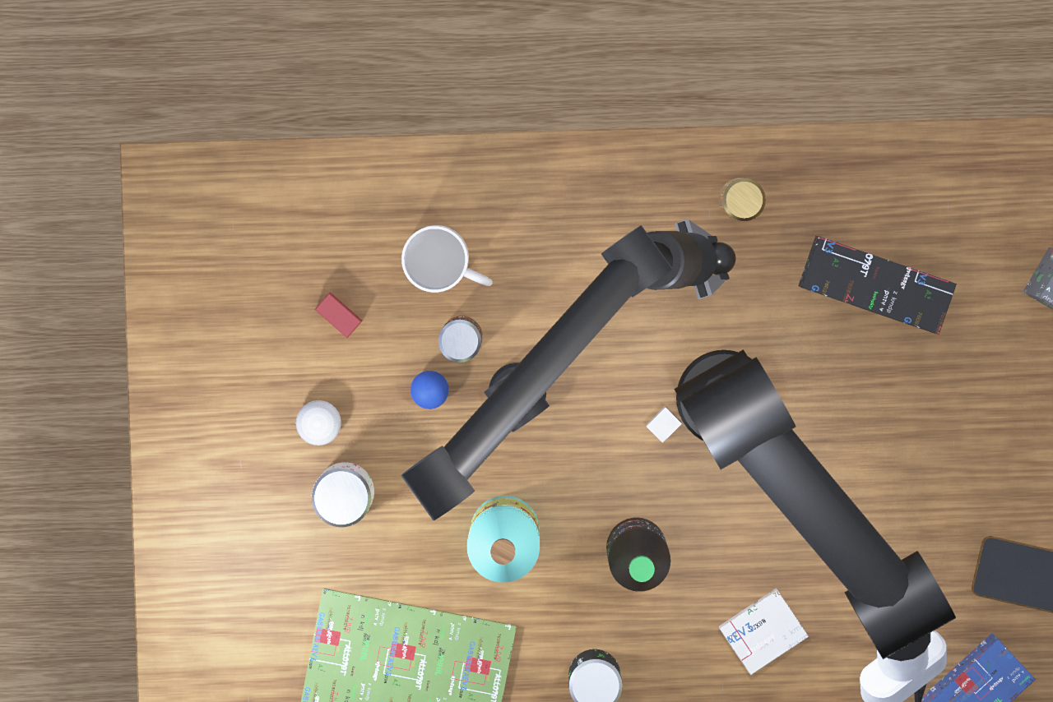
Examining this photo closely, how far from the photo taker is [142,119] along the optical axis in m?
6.226

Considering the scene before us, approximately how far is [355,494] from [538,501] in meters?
0.252

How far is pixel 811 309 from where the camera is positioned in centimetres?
547.4

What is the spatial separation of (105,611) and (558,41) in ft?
3.443

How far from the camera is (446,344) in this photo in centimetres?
534.4

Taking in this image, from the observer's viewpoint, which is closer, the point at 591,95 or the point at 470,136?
the point at 470,136

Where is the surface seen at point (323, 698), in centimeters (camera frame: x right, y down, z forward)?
(-25.7, 44.0, 548.7)

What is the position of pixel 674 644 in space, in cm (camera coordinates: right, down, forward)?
(18.7, 37.2, 549.3)

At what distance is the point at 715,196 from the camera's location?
17.942 feet

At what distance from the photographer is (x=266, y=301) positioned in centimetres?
547.6

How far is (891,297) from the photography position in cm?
540.7

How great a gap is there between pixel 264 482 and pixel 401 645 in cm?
26.9

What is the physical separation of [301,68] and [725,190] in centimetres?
107.2

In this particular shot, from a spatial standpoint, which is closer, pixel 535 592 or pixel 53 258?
pixel 535 592

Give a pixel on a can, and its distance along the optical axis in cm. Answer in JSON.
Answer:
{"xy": [460, 339], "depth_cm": 534.3}

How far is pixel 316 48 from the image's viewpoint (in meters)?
6.221

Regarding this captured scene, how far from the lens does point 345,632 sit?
548.4 cm
